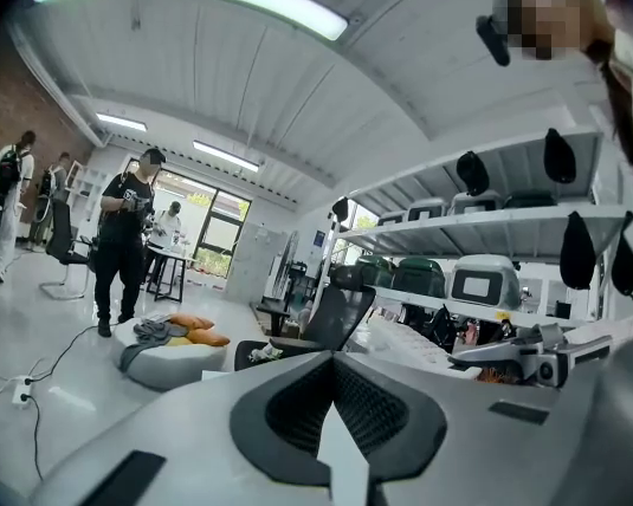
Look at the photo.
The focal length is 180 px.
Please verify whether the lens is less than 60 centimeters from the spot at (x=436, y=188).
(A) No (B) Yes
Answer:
A
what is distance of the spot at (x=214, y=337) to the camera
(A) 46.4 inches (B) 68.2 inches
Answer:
A
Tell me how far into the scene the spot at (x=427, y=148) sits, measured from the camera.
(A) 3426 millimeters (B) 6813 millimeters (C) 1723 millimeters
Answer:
C
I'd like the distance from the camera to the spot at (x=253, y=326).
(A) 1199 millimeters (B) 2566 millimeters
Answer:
B
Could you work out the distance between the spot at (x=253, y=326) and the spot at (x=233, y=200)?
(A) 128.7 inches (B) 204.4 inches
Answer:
A
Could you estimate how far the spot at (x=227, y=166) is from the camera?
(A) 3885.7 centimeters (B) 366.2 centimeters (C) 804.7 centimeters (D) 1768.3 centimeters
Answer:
B
